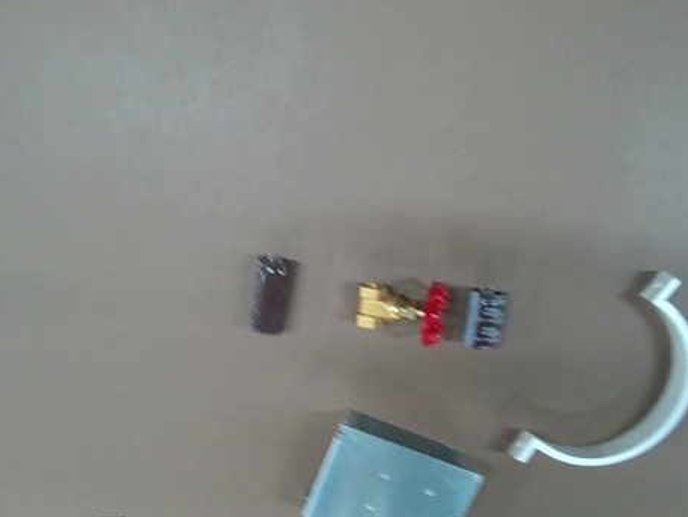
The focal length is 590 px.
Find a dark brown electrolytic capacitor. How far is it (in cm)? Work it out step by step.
Position in the image: (274, 272)
Opposite edges: (268, 334), (277, 256)
Size in the image = sqrt((277 - 268)**2 + (334 - 256)**2) = 79 px
Real size ~ 6.5 cm
Distance from the camera = focal length * real size / size in the image = 590 * 6.5 / 79 = 48.5 cm
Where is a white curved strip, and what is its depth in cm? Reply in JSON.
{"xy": [661, 419], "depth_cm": 50.1}
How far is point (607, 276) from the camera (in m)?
0.489
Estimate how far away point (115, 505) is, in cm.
56.5
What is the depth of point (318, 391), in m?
0.525
